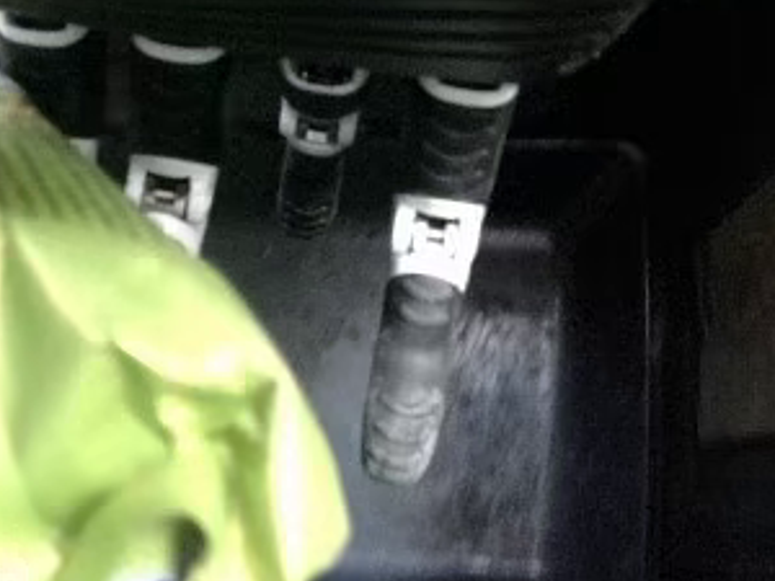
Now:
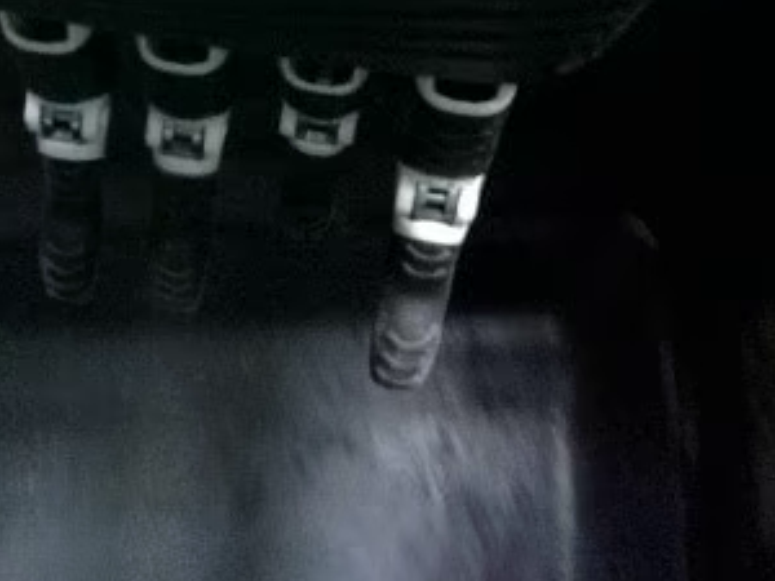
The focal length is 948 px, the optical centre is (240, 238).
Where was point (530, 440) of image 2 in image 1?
[519, 341]
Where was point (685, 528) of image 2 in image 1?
[647, 428]
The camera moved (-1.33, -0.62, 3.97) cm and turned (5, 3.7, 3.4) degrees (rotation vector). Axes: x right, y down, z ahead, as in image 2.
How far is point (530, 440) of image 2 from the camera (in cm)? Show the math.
In image 1: (519, 341)
Lens distortion: too large to triangulate
Estimated depth ≈ 31.7 cm
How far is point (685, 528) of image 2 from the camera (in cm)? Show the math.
In image 1: (647, 428)
Lens distortion: too large to triangulate
Estimated depth ≈ 26.6 cm
